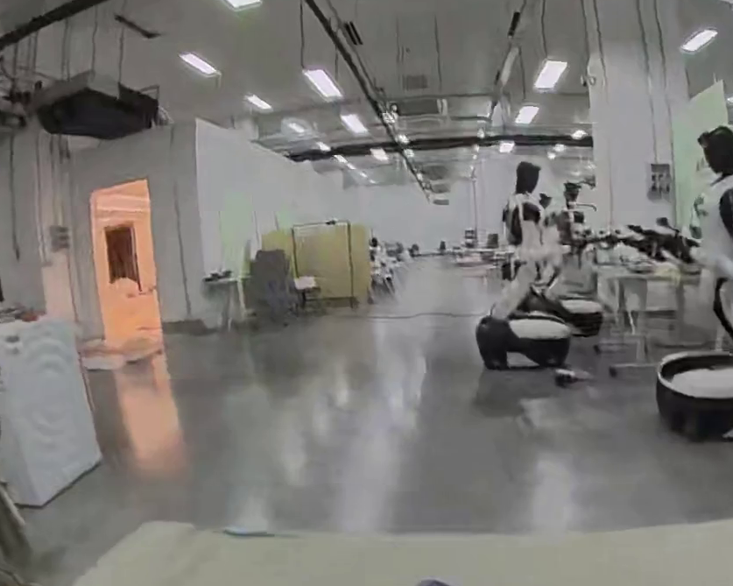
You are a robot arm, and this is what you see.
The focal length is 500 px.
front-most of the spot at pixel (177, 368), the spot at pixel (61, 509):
The spot at pixel (61, 509)
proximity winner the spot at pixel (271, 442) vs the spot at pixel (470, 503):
The spot at pixel (470, 503)
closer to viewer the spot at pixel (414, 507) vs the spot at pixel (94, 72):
The spot at pixel (414, 507)
